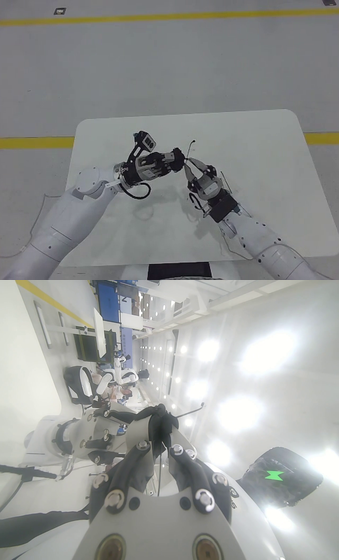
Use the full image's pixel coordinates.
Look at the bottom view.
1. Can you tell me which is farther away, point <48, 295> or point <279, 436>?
Point <279, 436>.
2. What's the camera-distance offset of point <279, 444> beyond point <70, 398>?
1.18 m.
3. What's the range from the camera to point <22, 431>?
0.34 m.
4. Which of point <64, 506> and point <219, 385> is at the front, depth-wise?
Point <64, 506>.
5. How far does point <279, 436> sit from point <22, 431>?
4.72 m.
